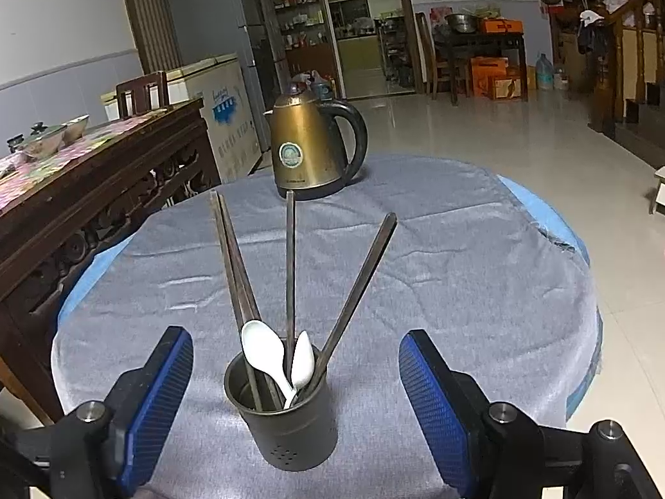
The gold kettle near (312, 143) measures 0.20 m across.
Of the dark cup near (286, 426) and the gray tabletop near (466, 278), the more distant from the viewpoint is the gray tabletop.
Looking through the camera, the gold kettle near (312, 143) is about 0.77 m away.
